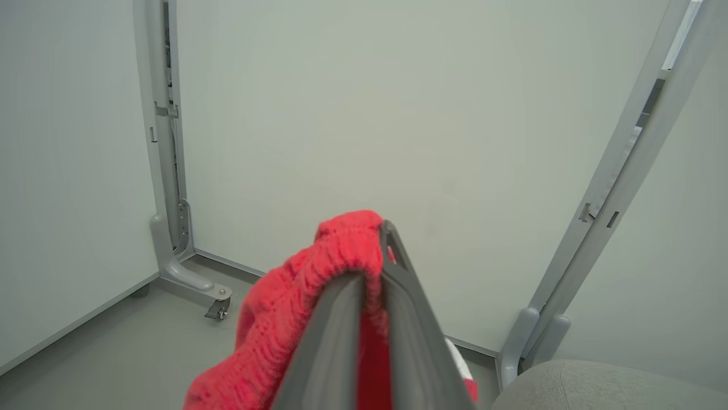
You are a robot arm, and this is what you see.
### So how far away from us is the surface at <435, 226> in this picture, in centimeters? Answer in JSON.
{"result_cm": 63.7}

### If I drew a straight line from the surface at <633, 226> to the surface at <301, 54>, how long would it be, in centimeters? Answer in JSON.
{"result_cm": 75.6}

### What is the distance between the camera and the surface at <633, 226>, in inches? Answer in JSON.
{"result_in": 20.8}

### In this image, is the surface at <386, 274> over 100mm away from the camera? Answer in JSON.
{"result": false}

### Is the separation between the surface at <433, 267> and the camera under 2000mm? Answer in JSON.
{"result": true}

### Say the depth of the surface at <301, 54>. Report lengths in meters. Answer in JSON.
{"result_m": 0.591}

